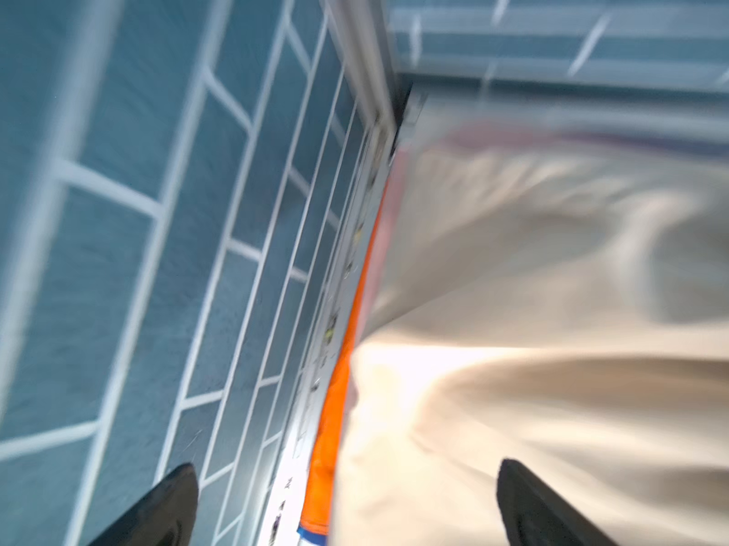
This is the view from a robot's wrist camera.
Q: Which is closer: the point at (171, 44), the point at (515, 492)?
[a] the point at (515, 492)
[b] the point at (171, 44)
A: [a]
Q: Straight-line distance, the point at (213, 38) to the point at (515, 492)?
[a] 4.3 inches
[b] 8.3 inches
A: [b]
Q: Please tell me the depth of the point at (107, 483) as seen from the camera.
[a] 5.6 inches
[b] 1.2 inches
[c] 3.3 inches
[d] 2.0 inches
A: [a]
